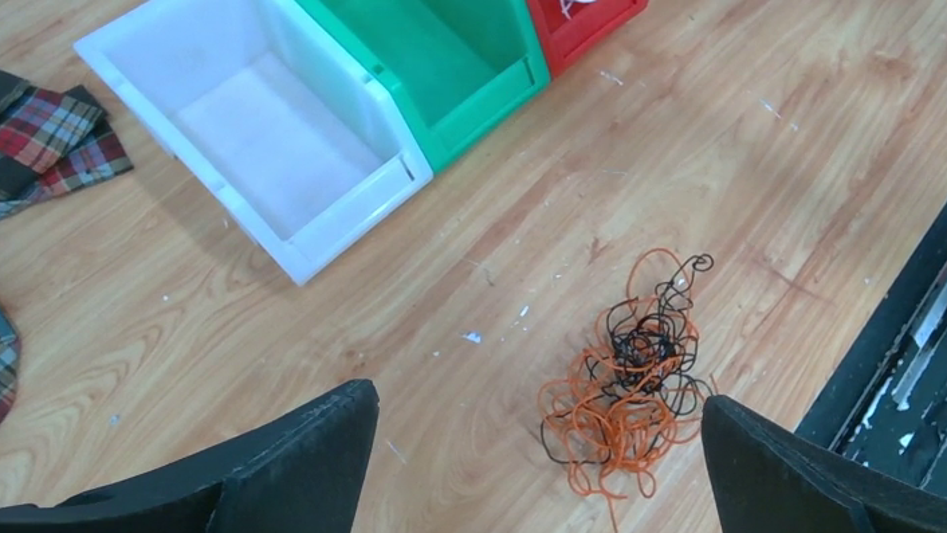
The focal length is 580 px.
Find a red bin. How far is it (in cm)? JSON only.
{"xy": [570, 34], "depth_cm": 43.8}
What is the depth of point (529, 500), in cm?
39.1
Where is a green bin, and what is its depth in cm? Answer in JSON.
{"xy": [448, 50], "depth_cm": 46.5}
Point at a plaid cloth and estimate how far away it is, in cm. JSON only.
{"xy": [42, 151], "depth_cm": 38.3}
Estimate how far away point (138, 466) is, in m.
0.358
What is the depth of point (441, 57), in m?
0.463
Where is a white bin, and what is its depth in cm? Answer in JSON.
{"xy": [251, 94], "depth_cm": 42.8}
